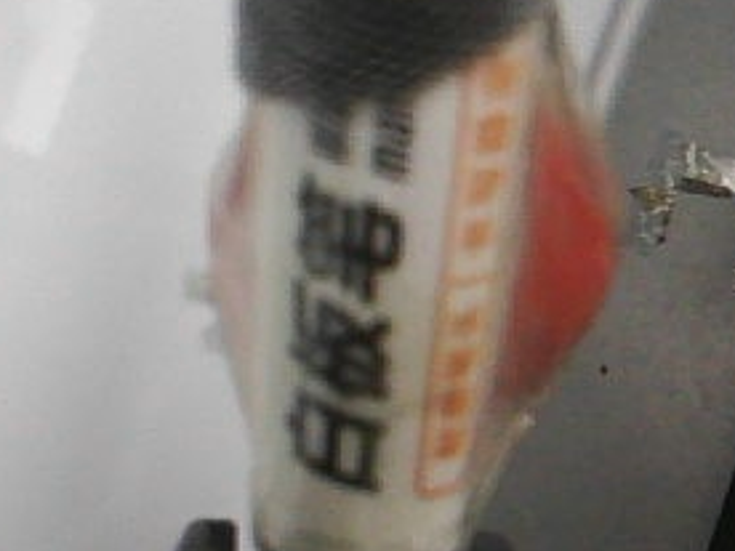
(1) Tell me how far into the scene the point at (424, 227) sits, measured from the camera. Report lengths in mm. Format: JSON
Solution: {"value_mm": 81}
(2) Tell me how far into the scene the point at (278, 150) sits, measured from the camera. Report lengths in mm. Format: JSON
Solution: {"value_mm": 81}
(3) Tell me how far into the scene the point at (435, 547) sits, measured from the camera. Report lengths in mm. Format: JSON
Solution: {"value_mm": 96}
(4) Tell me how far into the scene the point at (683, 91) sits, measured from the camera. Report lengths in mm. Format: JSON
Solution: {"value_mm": 1048}
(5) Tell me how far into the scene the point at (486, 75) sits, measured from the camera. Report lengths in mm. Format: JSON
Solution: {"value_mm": 77}
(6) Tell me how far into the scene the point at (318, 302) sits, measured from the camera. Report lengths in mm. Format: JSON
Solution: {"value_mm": 85}
